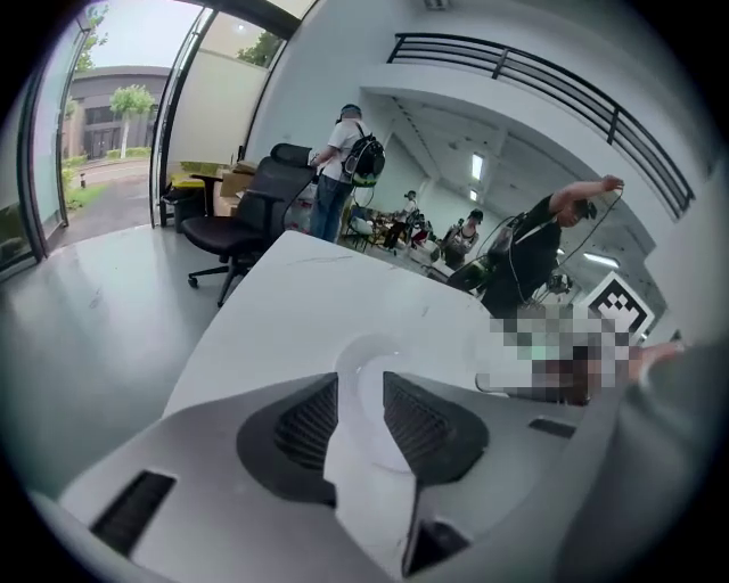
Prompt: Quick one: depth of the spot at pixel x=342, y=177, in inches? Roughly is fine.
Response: 52 in

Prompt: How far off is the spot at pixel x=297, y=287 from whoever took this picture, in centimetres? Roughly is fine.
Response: 24 cm

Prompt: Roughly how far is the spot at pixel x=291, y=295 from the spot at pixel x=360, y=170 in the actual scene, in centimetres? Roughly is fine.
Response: 136 cm

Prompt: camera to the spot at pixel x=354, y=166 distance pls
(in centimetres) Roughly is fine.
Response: 118 cm

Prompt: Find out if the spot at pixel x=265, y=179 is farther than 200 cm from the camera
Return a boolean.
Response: False

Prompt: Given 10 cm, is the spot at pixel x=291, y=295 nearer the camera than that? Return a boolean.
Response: False

